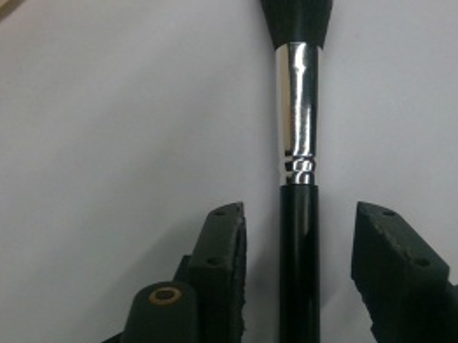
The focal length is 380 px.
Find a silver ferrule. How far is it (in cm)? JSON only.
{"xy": [296, 55], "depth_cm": 11.2}
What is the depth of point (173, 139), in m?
0.127
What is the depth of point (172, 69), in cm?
13.0
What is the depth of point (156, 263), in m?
0.121
